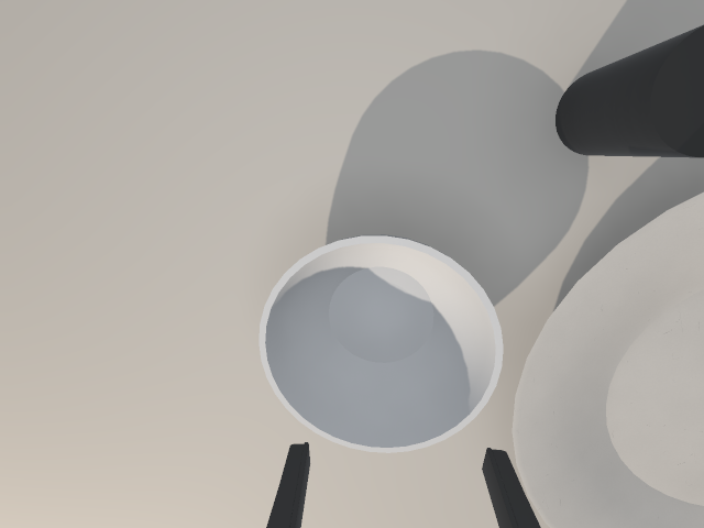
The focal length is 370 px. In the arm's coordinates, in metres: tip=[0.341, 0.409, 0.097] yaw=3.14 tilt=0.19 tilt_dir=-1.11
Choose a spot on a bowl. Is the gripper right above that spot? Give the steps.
Bowl: pixel (381, 343)
Where the gripper would land: (397, 321)
Offset right in the image ≈ -0.008 m
Offset up in the image ≈ -0.014 m
Image right, in the arm's axes = (cos(yaw), sin(yaw)) = (cos(3.14), sin(3.14)) = (-1.000, 0.002)
Image up, in the arm's axes = (-sin(yaw), cos(yaw)) = (-0.002, -1.000)
Move = offset right × image right + offset up × image up = -0.008 × (-1.000, 0.002) + (-0.014) × (-0.002, -1.000) = (0.008, 0.014) m
Goal = tip + move = (0.341, 0.409) + (0.008, 0.014) = (0.349, 0.423) m
Length of the move = √(0.008² + 0.014²) = 0.016 m
Lined up (within 0.02 m)? 0.016 < 0.02, so yes
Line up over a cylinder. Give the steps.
Cylinder: pixel (639, 103)
Where the gripper would land: (397, 321)
Offset right in the image ≈ 0.066 m
Offset up in the image ≈ 0.099 m
Image right, in the arm's axes = (cos(yaw), sin(yaw)) = (cos(3.14), sin(3.14)) = (-1.000, 0.002)
Image up, in the arm's axes = (-sin(yaw), cos(yaw)) = (-0.002, -1.000)
Move = offset right × image right + offset up × image up = 0.066 × (-1.000, 0.002) + 0.099 × (-0.002, -1.000) = (-0.066, -0.099) m
Goal = tip + move = (0.341, 0.409) + (-0.066, -0.099) = (0.275, 0.310) m
Length of the move = √((-0.066)² + (-0.099)²) = 0.119 m
Lined up already (within 0.02 m)? 0.119 ≥ 0.02, so no
